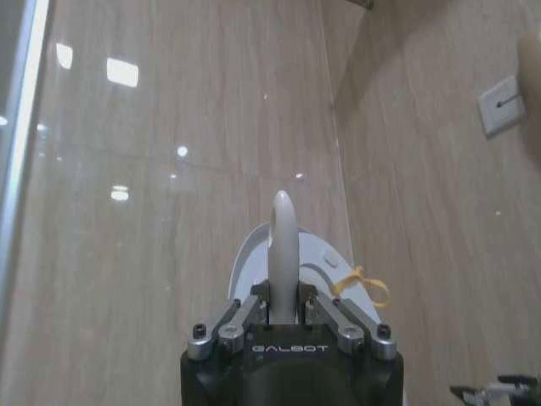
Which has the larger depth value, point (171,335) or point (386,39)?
Point (386,39).
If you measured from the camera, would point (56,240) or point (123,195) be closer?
Point (56,240).
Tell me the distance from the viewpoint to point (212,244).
About 88.6 centimetres.
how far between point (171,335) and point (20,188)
About 46.0 centimetres.
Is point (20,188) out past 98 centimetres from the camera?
Nope.
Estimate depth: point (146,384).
About 69.8 centimetres.
